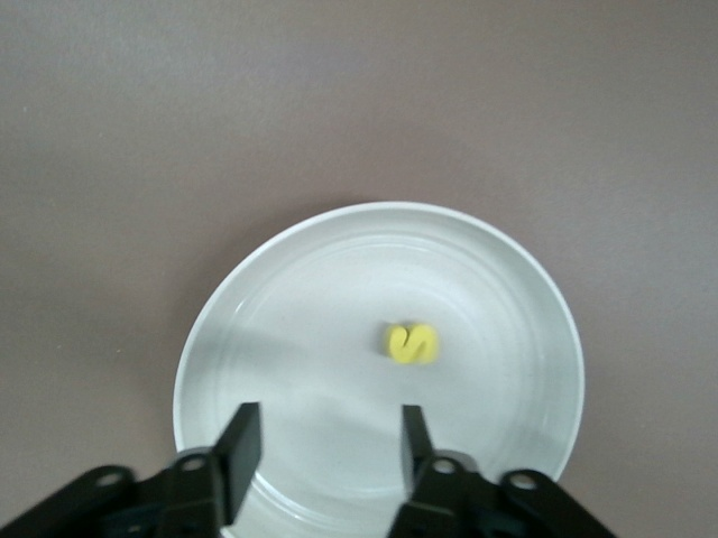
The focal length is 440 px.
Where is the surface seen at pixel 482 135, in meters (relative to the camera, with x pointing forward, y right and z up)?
(0.217, 0.061, 0.068)

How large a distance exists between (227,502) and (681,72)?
11.19 inches

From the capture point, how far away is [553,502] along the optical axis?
0.326 ft

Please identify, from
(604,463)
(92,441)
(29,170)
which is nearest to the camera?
(29,170)

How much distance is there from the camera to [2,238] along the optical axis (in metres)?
0.198

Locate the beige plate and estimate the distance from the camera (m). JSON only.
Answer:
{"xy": [484, 280], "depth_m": 0.216}

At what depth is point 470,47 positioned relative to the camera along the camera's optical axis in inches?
8.24

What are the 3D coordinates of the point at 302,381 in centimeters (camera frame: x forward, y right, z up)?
(21.8, -3.0, -5.6)

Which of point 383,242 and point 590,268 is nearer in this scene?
point 383,242

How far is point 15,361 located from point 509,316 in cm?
24.3

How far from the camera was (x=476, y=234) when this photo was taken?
204mm

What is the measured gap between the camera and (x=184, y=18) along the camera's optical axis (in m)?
0.193

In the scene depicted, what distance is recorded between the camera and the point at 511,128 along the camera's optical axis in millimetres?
218

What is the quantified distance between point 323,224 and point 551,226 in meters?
0.123

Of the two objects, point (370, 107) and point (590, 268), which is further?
point (590, 268)

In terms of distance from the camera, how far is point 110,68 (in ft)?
0.631

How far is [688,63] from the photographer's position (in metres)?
0.224

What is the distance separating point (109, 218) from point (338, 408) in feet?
0.473
